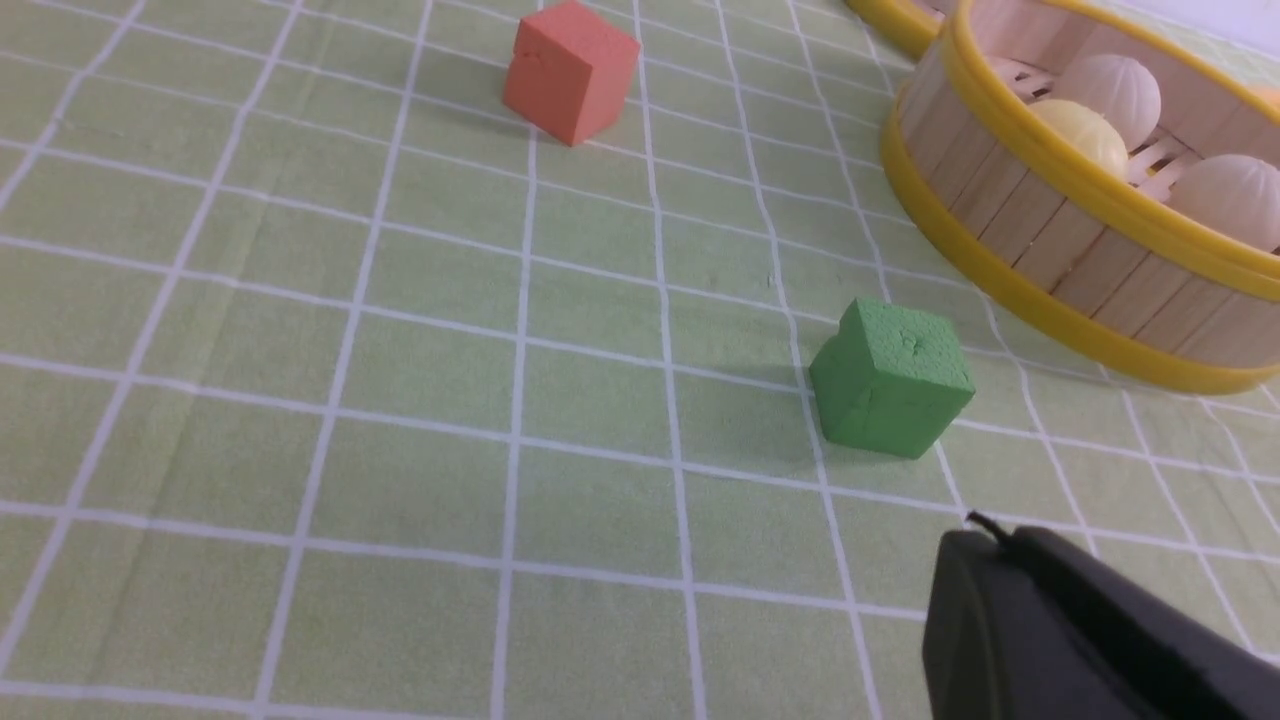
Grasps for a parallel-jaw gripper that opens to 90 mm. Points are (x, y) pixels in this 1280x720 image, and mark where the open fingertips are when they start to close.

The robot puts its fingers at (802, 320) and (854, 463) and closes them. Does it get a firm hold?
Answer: Yes

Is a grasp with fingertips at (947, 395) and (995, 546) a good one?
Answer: No

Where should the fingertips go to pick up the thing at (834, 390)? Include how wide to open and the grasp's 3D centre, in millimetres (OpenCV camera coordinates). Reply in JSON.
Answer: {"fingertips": [[811, 302], [853, 485]], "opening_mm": 79, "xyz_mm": [59, 5, 289]}

